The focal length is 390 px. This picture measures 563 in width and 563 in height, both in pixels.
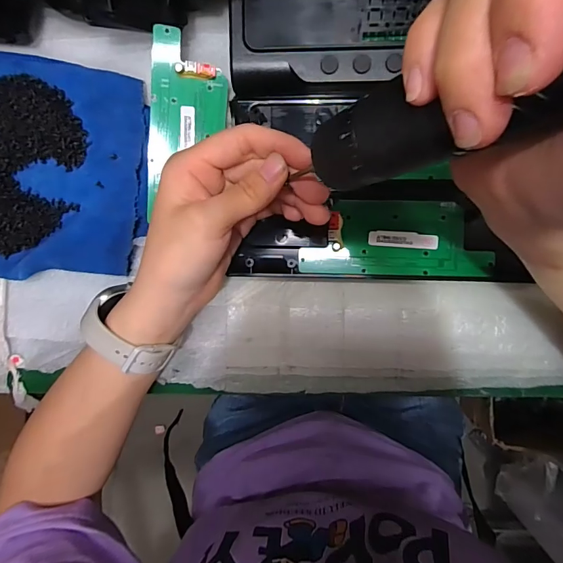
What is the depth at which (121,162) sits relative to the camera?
30.6 centimetres

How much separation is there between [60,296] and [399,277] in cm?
26.8

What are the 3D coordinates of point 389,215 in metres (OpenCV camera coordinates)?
(0.079, -0.048, 0.287)

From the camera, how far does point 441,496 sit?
418 mm

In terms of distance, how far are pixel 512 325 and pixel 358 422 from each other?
0.22 meters

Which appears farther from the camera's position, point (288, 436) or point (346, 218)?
point (288, 436)

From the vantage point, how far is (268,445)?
0.44 metres

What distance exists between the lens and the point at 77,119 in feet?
1.00

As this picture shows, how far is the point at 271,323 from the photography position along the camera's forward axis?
0.31 m

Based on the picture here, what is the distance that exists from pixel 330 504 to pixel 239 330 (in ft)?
0.51

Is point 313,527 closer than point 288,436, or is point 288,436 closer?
point 313,527

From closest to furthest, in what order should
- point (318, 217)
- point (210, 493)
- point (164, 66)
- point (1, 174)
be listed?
1. point (318, 217)
2. point (164, 66)
3. point (1, 174)
4. point (210, 493)

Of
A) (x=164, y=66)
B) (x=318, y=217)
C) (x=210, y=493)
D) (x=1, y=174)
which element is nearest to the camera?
(x=318, y=217)

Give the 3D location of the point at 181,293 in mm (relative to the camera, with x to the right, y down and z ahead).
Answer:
(-58, 7, 228)

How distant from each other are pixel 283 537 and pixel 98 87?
0.36 metres

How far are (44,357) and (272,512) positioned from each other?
0.22 m

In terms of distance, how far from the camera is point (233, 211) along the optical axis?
21.3 centimetres

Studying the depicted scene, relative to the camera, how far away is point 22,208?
0.31 m

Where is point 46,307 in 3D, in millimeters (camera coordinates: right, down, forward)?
(-191, 21, 320)

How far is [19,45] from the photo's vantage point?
312mm

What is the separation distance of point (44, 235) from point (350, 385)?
0.27 metres

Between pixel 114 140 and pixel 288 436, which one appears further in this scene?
pixel 288 436

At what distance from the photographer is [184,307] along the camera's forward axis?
241mm
